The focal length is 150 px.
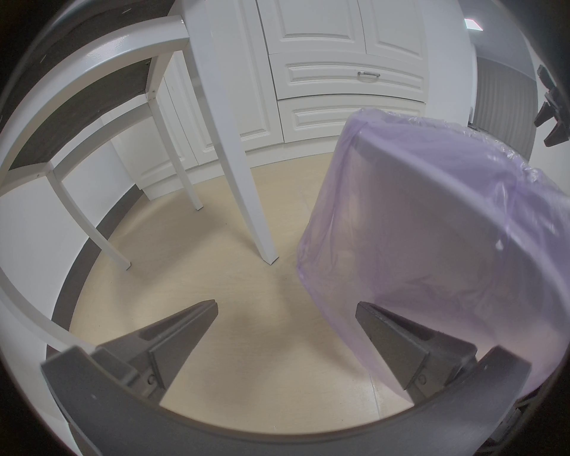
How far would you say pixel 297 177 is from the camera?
21.63 inches

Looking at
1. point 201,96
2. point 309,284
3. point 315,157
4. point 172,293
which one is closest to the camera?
point 201,96

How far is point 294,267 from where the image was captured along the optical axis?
0.289m

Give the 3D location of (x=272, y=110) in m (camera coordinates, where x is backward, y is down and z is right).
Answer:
(-0.517, -0.467, -0.047)

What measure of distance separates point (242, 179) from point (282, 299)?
0.653ft

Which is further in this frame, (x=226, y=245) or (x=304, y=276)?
(x=226, y=245)

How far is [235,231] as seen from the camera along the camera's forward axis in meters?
0.391

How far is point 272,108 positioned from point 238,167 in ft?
1.738

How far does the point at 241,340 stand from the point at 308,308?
0.390 feet

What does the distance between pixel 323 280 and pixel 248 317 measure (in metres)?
0.143

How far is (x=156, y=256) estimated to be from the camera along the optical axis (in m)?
0.373

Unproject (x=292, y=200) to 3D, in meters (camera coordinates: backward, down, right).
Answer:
(-0.450, -0.084, 0.022)

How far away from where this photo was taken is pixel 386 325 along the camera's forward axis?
55 millimetres

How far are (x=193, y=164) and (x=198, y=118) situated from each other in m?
0.209

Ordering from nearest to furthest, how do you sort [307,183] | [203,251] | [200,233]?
[203,251] < [200,233] < [307,183]

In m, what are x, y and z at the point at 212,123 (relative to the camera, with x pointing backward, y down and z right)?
(-0.128, -0.105, -0.072)

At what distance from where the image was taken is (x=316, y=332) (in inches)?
7.93

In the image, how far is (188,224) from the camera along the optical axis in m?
0.456

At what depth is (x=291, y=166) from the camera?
632mm

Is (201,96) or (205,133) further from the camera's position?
(205,133)

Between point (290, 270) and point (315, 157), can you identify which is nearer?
point (290, 270)

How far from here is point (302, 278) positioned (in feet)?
0.883

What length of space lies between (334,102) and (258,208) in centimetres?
62.3
